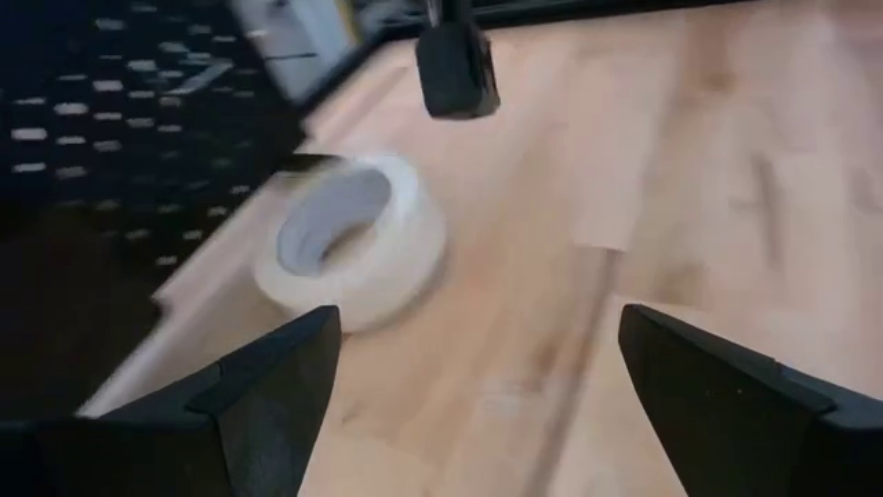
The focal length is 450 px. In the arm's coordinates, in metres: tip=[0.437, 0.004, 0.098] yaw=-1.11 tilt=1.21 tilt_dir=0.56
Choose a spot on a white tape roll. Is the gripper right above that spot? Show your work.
White tape roll: at (366, 192)
Going straight down, the gripper lands at: (538, 489)
Error right in the picture ≈ -0.090 m
Error up in the picture ≈ 0.203 m
Picture right, in the arm's axes = (cos(yaw), sin(yaw)) = (cos(-1.11), sin(-1.11)) = (0.445, -0.896)
Picture up, in the arm's axes = (-sin(yaw), cos(yaw)) = (0.896, 0.445)
Move = error right × picture right + error up × picture up = -0.090 × (0.445, -0.896) + 0.203 × (0.896, 0.445) = (0.142, 0.171) m
Target = tip + move = (0.437, 0.004) + (0.142, 0.171) = (0.579, 0.175) m
Length of the move = √(0.142² + 0.171²) = 0.222 m
Lined up (within 0.02 m)? 0.222 ≥ 0.02, so no
